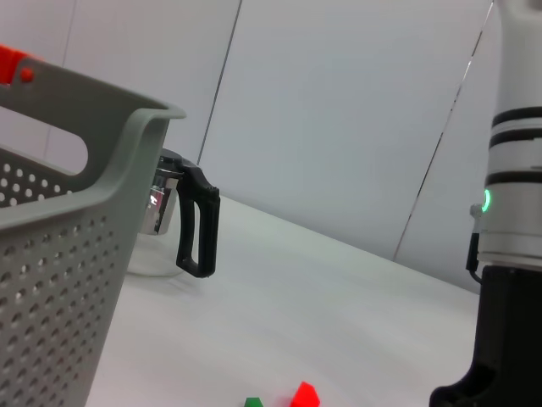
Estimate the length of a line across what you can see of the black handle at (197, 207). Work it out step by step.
True size ≈ 10.9 cm
Endpoints: (197, 166), (198, 277)
Size in pixels = √((198 - 197)² + (277 - 166)²) = 111 px
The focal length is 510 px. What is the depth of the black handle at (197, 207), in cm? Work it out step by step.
Distance from the camera = focal length × true size / size in pixels = 510 × 10.9 / 111 = 50.1 cm
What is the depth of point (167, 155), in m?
0.521
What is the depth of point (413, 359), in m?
0.528
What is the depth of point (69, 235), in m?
0.222
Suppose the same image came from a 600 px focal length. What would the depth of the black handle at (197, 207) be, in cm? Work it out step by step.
Distance from the camera = focal length × true size / size in pixels = 600 × 10.9 / 111 = 58.9 cm
